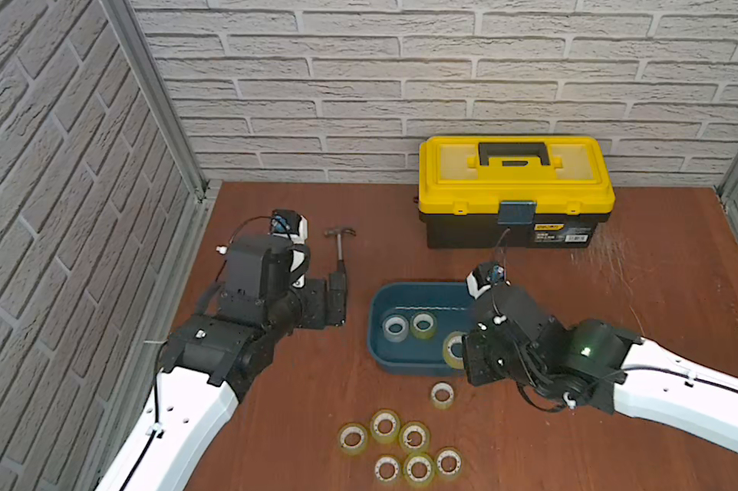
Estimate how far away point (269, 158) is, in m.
1.217
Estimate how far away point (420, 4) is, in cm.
94.8
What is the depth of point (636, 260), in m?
1.113
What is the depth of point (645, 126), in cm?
115.7
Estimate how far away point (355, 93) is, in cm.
109.1
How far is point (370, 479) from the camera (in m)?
0.834
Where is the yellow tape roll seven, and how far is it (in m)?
(386, 468), 0.846 m
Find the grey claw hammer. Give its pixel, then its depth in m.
(340, 234), 1.138 m
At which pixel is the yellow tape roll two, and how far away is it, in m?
(351, 438), 0.879 m
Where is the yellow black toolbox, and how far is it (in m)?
(474, 191), 1.007 m
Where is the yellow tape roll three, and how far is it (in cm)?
(386, 424), 89.0 cm
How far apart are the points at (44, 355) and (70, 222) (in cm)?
19.6
